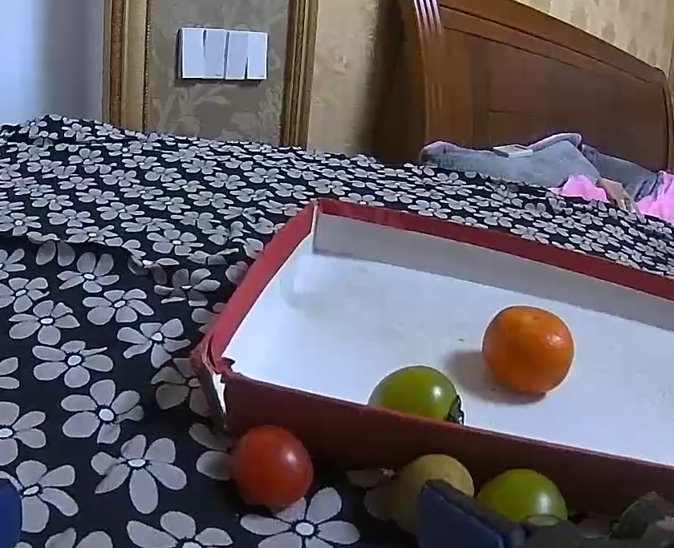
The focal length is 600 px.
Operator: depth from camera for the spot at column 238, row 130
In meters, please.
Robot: Around 1.073 m.
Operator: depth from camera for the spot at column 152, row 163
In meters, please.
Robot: Around 0.559 m.
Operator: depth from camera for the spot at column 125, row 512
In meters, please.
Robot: Around 0.163 m.
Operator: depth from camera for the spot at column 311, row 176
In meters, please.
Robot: Around 0.566 m.
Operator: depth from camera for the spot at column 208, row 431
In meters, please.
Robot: Around 0.209 m.
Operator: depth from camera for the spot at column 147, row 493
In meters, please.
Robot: Around 0.174 m.
